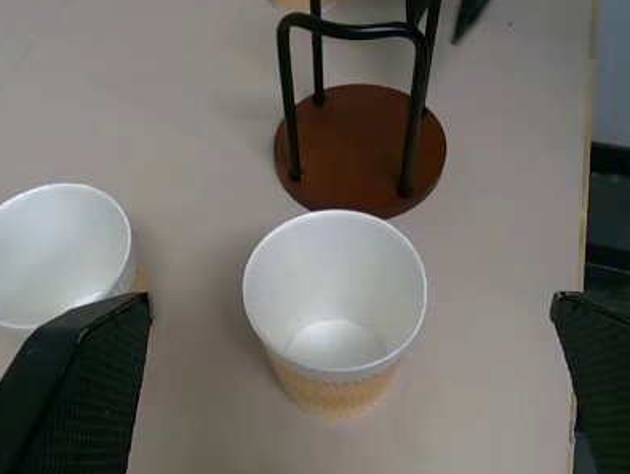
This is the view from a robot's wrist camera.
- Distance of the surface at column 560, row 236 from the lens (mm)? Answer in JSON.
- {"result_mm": 357}
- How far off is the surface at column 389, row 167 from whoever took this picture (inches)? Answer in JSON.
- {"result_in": 14.9}
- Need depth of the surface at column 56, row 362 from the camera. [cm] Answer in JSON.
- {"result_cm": 7.1}
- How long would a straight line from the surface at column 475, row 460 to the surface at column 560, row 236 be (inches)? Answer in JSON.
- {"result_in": 5.4}
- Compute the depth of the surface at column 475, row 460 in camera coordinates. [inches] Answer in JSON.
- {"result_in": 11.6}
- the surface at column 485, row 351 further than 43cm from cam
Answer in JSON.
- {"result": false}
